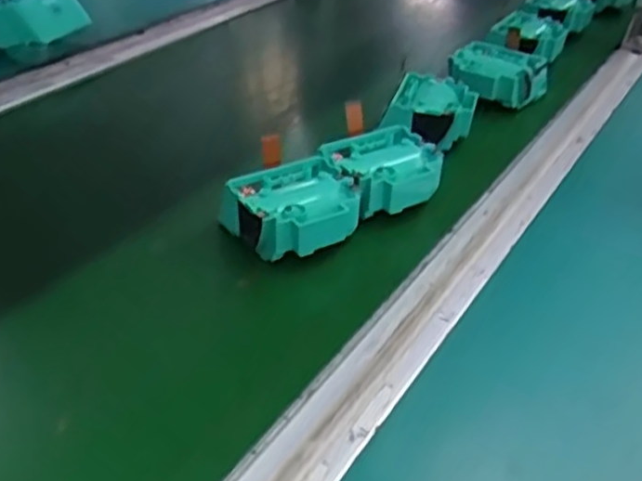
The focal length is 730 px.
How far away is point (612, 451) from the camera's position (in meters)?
1.04

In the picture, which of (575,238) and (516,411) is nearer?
(575,238)

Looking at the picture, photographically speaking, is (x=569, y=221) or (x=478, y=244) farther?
(x=569, y=221)

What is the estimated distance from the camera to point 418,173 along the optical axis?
48.7 centimetres

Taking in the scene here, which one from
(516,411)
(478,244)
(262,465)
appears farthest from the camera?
(516,411)

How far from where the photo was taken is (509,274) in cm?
90.2

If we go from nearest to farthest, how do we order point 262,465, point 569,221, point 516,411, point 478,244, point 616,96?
point 262,465
point 478,244
point 616,96
point 569,221
point 516,411

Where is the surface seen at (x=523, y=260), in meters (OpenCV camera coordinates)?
(0.244, 0.024, 0.892)

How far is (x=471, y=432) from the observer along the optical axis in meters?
1.04

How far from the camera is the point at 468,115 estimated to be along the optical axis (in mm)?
578

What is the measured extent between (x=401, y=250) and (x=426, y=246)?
0.085 feet

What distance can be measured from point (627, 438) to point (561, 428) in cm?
9.0

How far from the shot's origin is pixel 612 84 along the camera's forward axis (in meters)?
0.73

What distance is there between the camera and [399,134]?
1.742ft

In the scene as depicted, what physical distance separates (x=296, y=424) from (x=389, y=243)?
7.37 inches

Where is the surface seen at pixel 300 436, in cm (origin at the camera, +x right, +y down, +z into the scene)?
(-1.0, 9.1, 34.5)

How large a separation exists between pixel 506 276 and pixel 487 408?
8.32 inches

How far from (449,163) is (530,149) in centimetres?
6.4

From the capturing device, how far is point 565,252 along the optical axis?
0.86 meters

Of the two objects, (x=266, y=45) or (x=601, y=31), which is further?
(x=266, y=45)

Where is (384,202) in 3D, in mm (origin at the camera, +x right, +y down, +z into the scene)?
(42, -25, 486)

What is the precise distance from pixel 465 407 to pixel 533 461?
0.484 feet

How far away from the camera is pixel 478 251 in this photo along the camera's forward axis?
0.48m
